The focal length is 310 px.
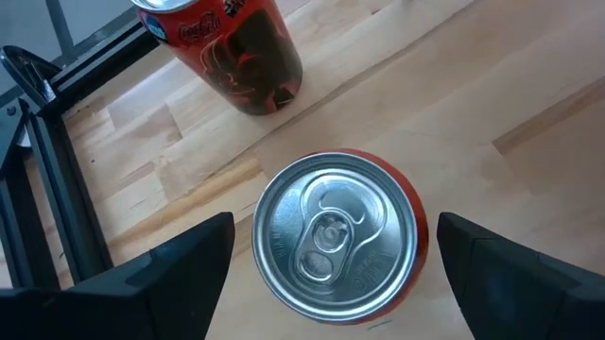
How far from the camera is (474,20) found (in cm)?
22.5

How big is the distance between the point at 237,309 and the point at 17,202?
0.22 m

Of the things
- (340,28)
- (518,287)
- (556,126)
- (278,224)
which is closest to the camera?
(518,287)

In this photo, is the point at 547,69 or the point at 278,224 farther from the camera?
the point at 547,69

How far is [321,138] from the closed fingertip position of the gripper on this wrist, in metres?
0.13

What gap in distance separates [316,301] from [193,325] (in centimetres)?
3.8

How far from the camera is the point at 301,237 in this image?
10.3cm

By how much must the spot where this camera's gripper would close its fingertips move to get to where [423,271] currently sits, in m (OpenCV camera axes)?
(0.068, 0.046, 0.092)

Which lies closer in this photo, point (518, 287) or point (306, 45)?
point (518, 287)

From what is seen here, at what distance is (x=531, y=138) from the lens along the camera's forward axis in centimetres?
20.2

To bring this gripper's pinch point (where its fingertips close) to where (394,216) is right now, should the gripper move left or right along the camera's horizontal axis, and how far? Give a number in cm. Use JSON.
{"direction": "right", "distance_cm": 1.8}

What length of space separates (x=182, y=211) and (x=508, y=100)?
256 mm

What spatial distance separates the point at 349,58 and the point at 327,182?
167 mm

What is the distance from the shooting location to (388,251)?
0.10 metres

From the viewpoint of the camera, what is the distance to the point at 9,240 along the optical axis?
0.26 m

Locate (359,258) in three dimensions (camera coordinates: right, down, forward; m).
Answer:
(0.017, 0.027, 0.097)

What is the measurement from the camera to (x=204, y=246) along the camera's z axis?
81 mm

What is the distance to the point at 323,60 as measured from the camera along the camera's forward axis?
0.24 m

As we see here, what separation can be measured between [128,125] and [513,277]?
11.78 inches

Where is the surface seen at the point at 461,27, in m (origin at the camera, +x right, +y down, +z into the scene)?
(0.117, -0.108, 0.226)

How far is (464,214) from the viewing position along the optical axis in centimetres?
20.3

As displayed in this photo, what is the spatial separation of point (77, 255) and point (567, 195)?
1.161ft

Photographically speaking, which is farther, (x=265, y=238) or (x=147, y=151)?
(x=147, y=151)

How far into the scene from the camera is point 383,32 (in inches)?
9.38

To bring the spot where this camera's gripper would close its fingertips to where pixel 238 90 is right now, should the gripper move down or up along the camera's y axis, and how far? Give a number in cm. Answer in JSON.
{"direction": "up", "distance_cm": 7.1}

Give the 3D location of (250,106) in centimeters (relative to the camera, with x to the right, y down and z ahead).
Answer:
(-3.9, -4.8, 21.9)

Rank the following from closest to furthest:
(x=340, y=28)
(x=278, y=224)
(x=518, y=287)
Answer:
(x=518, y=287) → (x=278, y=224) → (x=340, y=28)
